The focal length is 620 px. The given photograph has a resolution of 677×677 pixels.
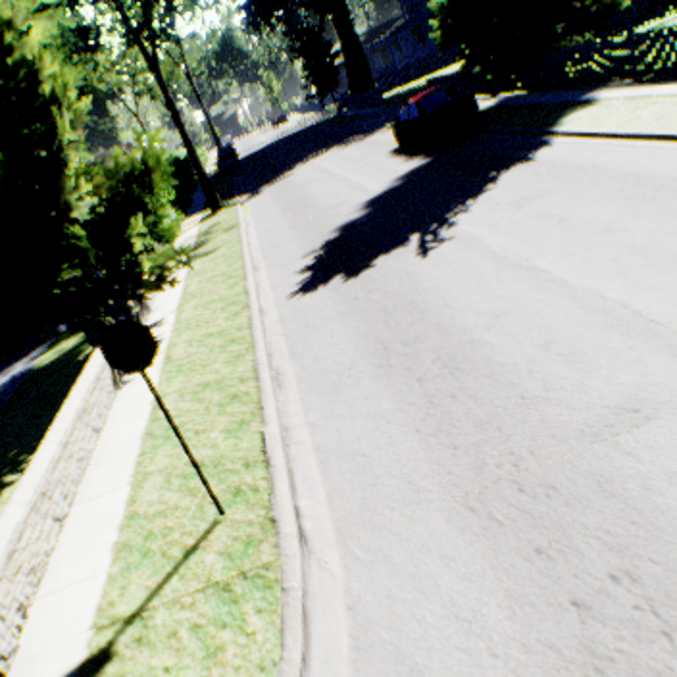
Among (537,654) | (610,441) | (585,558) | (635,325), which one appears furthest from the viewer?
(635,325)

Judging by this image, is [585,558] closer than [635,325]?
Yes

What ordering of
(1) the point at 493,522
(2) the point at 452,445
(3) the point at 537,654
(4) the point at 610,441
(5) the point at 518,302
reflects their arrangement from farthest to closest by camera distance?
(5) the point at 518,302 > (2) the point at 452,445 > (4) the point at 610,441 > (1) the point at 493,522 > (3) the point at 537,654

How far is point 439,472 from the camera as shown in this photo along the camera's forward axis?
5.95 meters

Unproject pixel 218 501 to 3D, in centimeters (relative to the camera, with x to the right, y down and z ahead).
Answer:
(-129, 174, 628)

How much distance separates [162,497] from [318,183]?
21.4 meters

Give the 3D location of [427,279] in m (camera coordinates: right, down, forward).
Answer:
(1.50, -0.94, 11.05)

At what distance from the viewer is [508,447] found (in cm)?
594

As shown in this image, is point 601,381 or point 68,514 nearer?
point 601,381

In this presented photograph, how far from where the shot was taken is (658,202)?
408 inches

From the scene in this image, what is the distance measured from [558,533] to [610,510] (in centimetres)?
43

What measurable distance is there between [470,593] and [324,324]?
6.98 m

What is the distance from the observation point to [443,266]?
37.4ft

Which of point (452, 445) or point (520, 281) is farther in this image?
point (520, 281)

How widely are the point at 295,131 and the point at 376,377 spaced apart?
64.2m

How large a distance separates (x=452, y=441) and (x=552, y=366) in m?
1.53

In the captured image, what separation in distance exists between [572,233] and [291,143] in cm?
4777

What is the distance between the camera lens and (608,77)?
69.3 feet

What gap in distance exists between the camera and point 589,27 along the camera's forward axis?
22.9 metres

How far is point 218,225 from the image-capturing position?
26476mm

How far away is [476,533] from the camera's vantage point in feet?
16.5

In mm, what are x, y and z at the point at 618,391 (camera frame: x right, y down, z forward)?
(2674, 555, 6167)

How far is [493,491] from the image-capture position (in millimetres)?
5441
